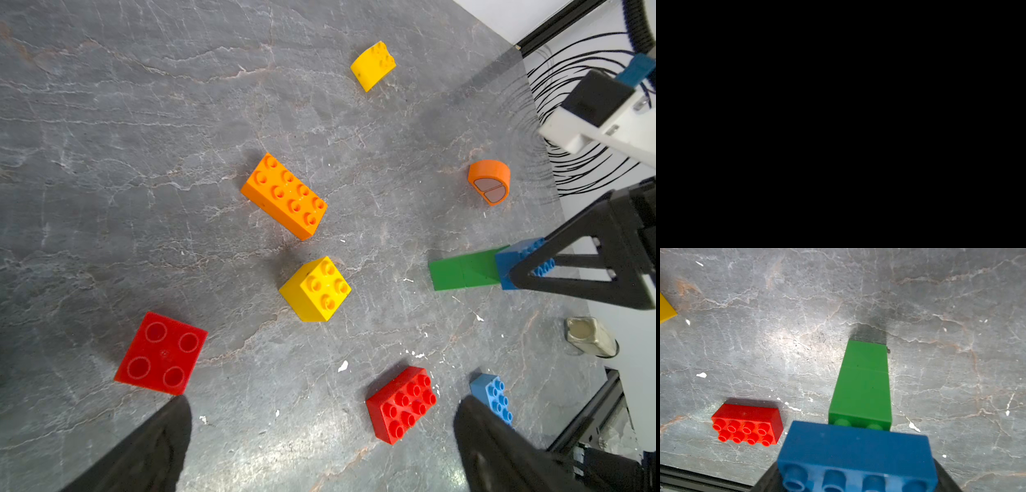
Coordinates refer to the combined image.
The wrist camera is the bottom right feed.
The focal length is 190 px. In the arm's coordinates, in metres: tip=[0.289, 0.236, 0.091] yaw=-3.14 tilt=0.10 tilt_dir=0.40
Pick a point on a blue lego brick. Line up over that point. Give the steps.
Blue lego brick: pixel (857, 449)
Spot straight below the gripper: (856, 469)
Gap right in the picture ≈ 0.001 m
Gap up in the picture ≈ 0.020 m
Picture right, in the arm's axes = (cos(yaw), sin(yaw)) = (cos(-3.14), sin(-3.14)) = (-1.000, -0.002)
Picture up, in the arm's axes = (-sin(yaw), cos(yaw)) = (0.002, -1.000)
Move = gap right × picture right + gap up × picture up = 0.001 × (-1.000, -0.002) + 0.020 × (0.002, -1.000) = (-0.001, -0.020) m
Target = tip + move = (0.289, 0.236) + (-0.001, -0.020) = (0.288, 0.216) m
Length of the move = √((-0.001)² + (-0.020)²) = 0.02002 m
Already lined up (within 0.02 m)? 0.02002 ≥ 0.02, so no
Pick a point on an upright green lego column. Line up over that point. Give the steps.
Upright green lego column: pixel (862, 384)
Spot straight below the gripper: (856, 469)
Gap right in the picture ≈ 0.001 m
Gap up in the picture ≈ 0.023 m
Picture right, in the arm's axes = (cos(yaw), sin(yaw)) = (cos(-3.14), sin(-3.14)) = (-1.000, -0.002)
Picture up, in the arm's axes = (-sin(yaw), cos(yaw)) = (0.002, -1.000)
Move = gap right × picture right + gap up × picture up = 0.001 × (-1.000, -0.002) + 0.023 × (0.002, -1.000) = (-0.001, -0.023) m
Target = tip + move = (0.289, 0.236) + (-0.001, -0.023) = (0.288, 0.213) m
Length of the move = √((-0.001)² + (-0.023)²) = 0.023 m
Already lined up (within 0.02 m)? 0.023 ≥ 0.02, so no
